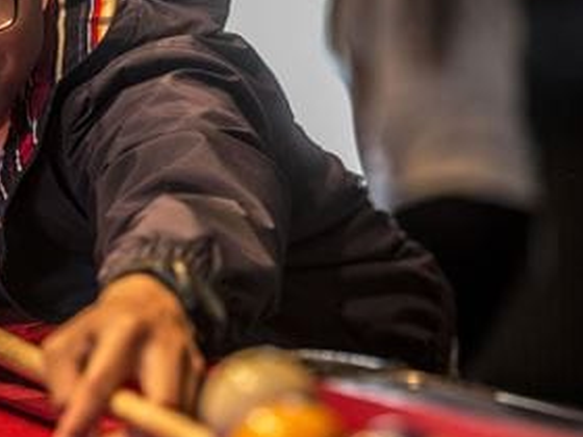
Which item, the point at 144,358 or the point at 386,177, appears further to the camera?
the point at 386,177

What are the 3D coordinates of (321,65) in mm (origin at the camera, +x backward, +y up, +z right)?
(-3161, 252, 50)

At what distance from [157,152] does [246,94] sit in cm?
21

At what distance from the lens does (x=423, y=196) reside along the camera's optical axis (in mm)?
4001

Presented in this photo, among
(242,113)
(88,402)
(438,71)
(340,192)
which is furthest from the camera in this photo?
(438,71)

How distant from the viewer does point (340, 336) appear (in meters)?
2.24

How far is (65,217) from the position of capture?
6.46 ft

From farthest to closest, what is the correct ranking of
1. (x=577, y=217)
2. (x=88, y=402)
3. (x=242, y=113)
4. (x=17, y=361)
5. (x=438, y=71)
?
(x=577, y=217), (x=438, y=71), (x=242, y=113), (x=17, y=361), (x=88, y=402)

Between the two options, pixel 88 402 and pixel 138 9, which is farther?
pixel 138 9

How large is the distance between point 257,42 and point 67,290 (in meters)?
0.46

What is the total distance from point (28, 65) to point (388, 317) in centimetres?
60

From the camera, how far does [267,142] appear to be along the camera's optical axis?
1.92 meters

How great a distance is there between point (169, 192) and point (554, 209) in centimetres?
445

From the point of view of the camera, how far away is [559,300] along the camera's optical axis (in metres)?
6.07

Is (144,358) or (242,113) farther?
(242,113)

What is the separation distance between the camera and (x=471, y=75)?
405 centimetres

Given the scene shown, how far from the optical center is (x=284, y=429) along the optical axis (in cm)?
113

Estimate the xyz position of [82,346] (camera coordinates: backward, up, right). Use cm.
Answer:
(-137, -9, -15)

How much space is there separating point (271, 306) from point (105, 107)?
0.99 ft

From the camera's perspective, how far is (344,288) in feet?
7.34

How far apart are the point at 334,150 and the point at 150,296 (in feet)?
3.20

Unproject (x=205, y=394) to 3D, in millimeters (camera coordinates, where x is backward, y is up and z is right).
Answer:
(-1328, -121, -60)

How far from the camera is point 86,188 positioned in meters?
1.90
